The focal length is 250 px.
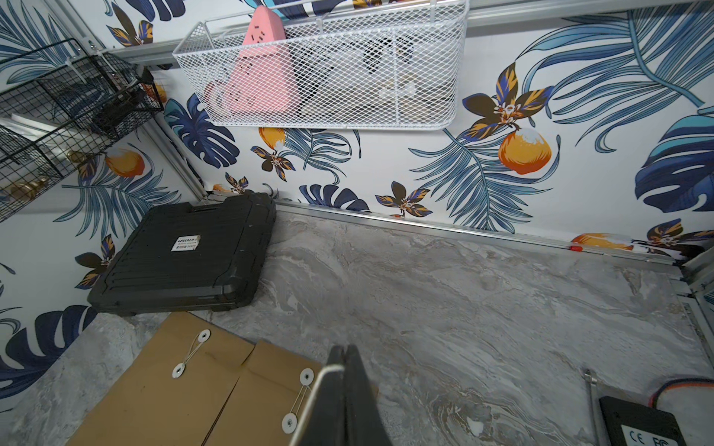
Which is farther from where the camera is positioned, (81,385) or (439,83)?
(81,385)

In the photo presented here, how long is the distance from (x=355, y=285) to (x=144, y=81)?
0.591m

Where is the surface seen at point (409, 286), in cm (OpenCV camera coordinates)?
(12.9, 13.0, 50.7)

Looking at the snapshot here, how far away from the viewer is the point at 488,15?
0.303 metres

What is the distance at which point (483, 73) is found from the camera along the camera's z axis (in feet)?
1.198

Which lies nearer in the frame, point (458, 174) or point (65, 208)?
point (458, 174)

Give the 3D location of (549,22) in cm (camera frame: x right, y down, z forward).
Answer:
(24.9, -22.3, 30.4)

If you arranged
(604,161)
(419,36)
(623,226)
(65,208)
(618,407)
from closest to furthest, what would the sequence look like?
(419,36)
(618,407)
(604,161)
(623,226)
(65,208)

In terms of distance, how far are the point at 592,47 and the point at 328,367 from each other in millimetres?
452

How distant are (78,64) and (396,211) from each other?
0.771 metres

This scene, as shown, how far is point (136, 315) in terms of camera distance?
577 millimetres

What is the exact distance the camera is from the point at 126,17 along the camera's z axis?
0.492m

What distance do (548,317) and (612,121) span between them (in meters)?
0.298

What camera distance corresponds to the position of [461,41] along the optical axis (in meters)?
0.258

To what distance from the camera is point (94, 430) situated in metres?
0.432

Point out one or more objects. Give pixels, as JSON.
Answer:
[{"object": "thin white string", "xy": [301, 396]}]

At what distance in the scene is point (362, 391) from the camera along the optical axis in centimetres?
7.0

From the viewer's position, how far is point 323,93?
1.126 feet
